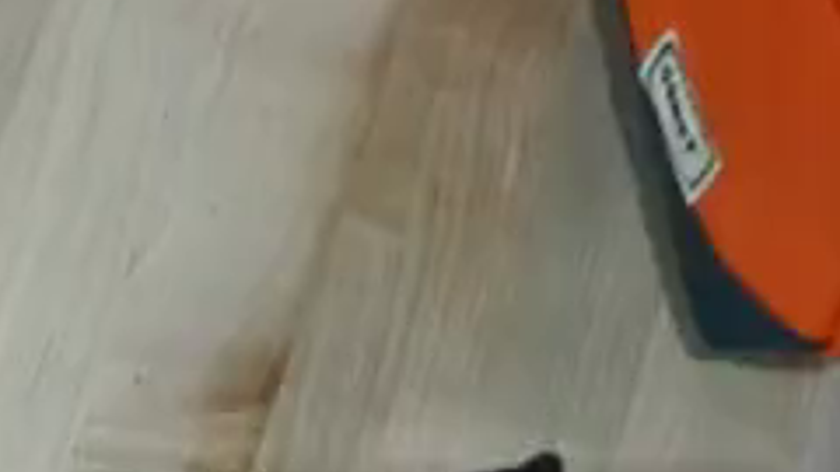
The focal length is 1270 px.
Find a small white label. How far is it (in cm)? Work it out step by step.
Position in the image: (694, 159)
Endpoints: (655, 48), (705, 190)
Size in pixels = sqrt((705 - 655)**2 + (190 - 48)**2) = 151 px
Actual size ~ 3.5 cm
Distance from the camera = focal length * actual size / size in pixels = 1270 * 3.5 / 151 = 29.4 cm
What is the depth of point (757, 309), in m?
0.316
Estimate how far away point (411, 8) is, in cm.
35.6
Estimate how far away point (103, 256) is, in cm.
34.2
